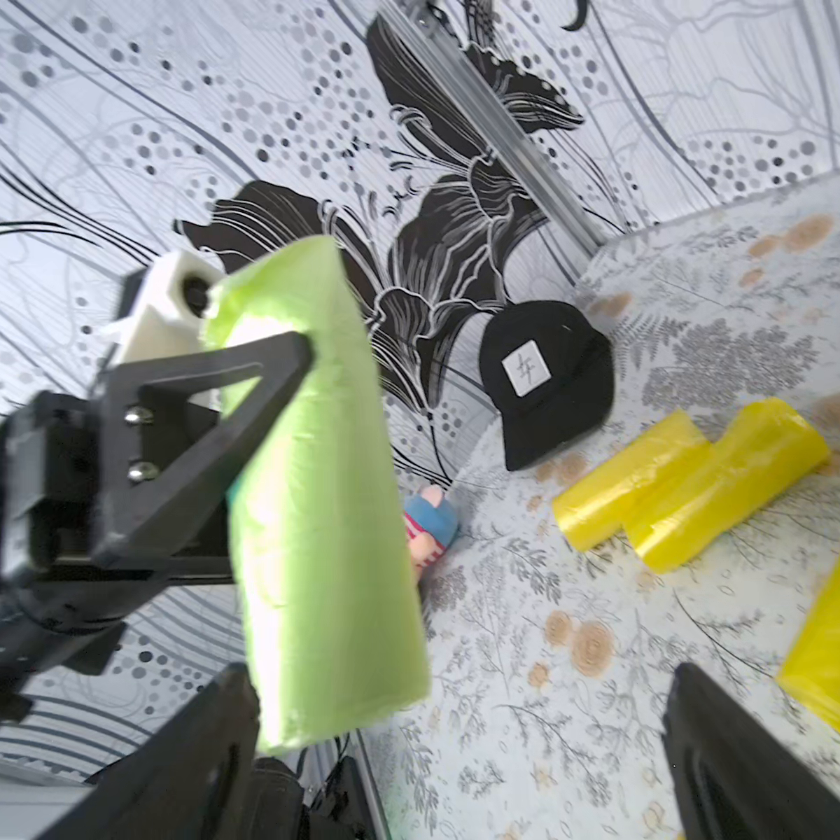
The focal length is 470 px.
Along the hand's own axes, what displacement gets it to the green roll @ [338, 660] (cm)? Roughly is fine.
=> left 3cm, down 2cm, forward 2cm
